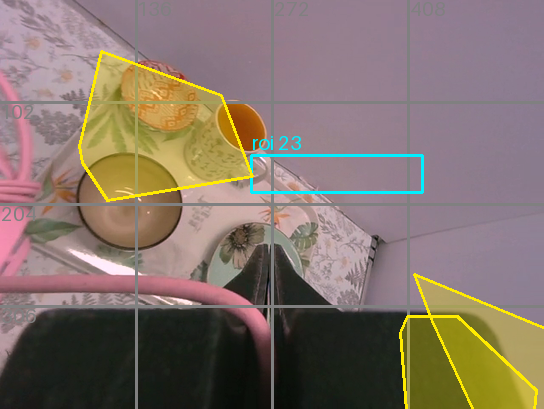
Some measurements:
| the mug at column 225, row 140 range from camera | 18.6 inches. |
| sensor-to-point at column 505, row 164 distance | 21.2 inches. |
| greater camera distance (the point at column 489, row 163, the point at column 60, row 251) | The point at column 489, row 163. |
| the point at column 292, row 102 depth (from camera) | 22.7 inches. |
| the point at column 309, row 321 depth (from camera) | 1.3 inches. |
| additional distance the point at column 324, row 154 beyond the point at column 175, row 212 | 7.4 inches. |
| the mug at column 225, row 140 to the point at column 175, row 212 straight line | 4.8 inches. |
